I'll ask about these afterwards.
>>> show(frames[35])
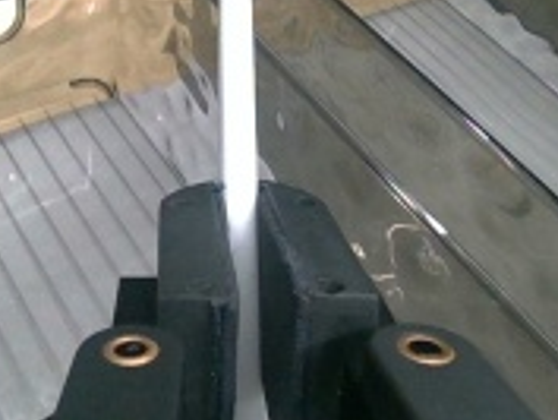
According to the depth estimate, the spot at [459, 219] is 8 inches from the camera.
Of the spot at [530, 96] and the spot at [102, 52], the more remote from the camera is the spot at [530, 96].
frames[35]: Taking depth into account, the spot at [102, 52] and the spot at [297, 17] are 3 inches apart.
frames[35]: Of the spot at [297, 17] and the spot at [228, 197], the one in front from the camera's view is the spot at [228, 197].
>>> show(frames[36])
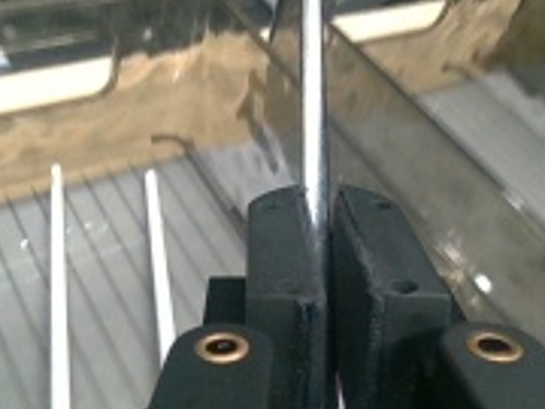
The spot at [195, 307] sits 9 inches from the camera.
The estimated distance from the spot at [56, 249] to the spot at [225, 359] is 7 inches.
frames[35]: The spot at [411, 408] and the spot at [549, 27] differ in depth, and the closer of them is the spot at [411, 408].
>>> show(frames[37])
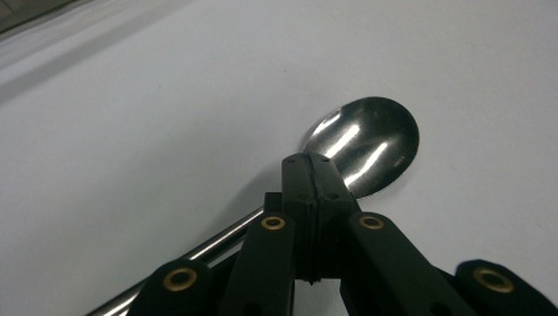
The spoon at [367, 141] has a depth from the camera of 4 inches.
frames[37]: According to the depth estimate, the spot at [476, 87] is 6 inches from the camera.
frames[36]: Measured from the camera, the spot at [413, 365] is 3 inches away.
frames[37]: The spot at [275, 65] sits 6 inches from the camera.
